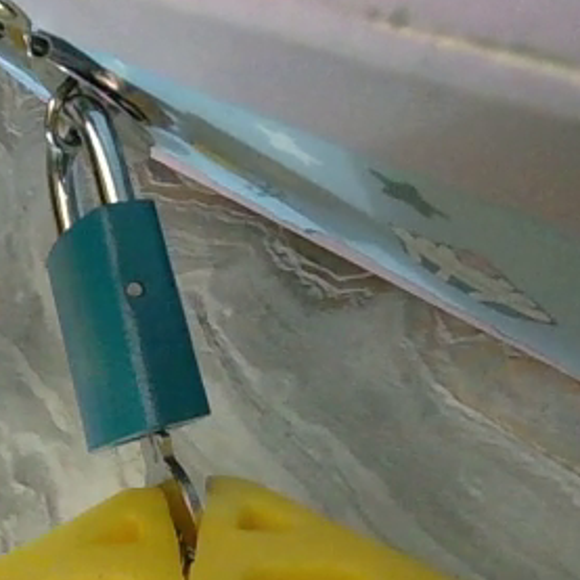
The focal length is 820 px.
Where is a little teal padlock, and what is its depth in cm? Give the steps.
Position in the image: (112, 273)
Opposite edges: (62, 84), (149, 431)
Size in the image = √((149 − 62)² + (431 − 84)²) = 358 px
Real size ≈ 4.1 cm
Distance = focal length × real size / size in the image = 820 × 4.1 / 358 = 9.4 cm
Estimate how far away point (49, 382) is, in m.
0.15
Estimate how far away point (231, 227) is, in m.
0.14
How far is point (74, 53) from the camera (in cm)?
8.9
